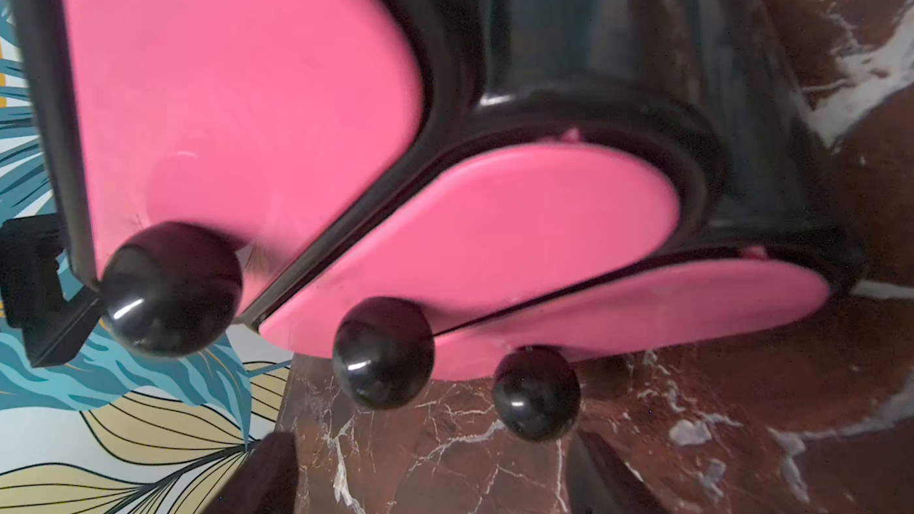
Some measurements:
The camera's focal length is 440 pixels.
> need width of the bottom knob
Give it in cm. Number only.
3.0
